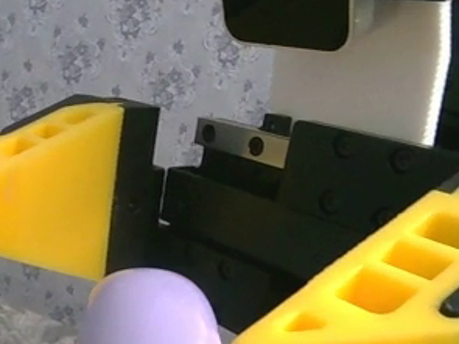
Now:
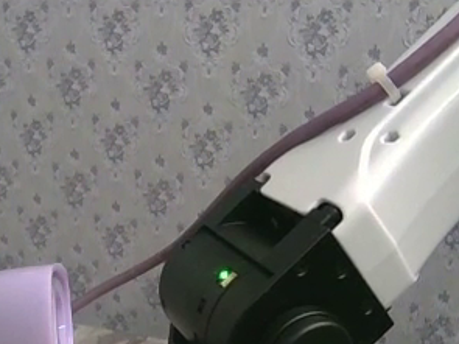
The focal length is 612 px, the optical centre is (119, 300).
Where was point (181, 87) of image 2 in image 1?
[188, 92]
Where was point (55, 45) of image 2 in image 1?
[66, 14]
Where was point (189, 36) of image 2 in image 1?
[209, 42]
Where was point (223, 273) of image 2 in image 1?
moved
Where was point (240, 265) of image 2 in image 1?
moved
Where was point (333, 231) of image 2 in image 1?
moved
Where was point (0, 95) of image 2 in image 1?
out of view
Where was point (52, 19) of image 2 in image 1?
out of view
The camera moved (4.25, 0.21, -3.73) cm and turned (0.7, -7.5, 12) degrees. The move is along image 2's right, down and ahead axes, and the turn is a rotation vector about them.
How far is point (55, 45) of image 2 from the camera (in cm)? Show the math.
Match in image 1: (66, 14)
Lens distortion: small
Without the rotation = (66, 14) rotated by (-0.7, 7.5, -12) degrees = (89, 34)
Parallax in x = 89 - 55 = 34 px
Pixels from centre = 89 - 119 = -30 px
Depth = (focal length * move right - pixels from centre * move ahead) / parallax = (612 * 4.25 - (-30) * (-3.73)) / 34 = (2601 - 111.9) / 34 = 2489.1 / 34 = 73.2 cm
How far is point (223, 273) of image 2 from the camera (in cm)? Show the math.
Match in image 1: it moved, so can't triangulate
Estimated depth ~ 20.4 cm
